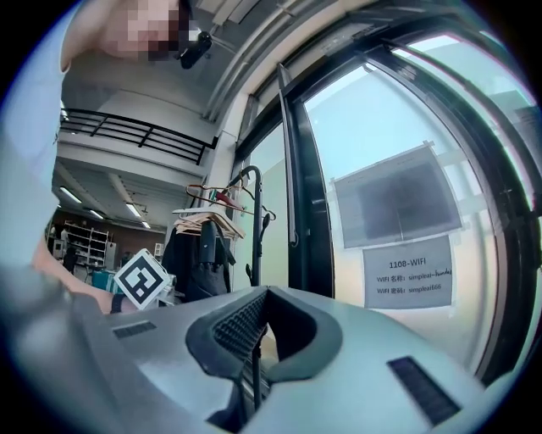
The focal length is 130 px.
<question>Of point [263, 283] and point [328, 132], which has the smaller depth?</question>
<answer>Point [328, 132] is nearer the lens.</answer>
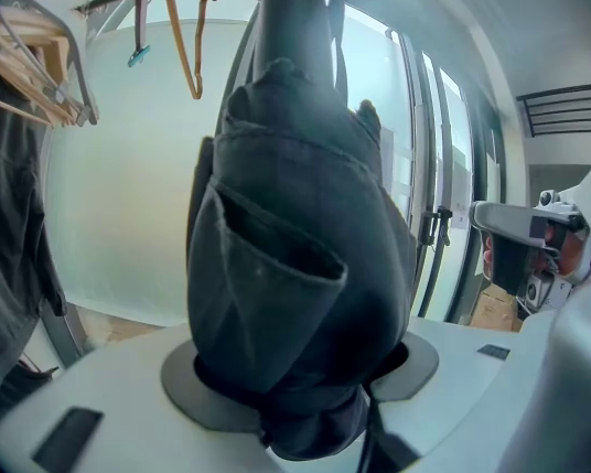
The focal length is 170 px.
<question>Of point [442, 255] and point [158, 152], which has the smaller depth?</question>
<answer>Point [158, 152] is nearer the lens.</answer>
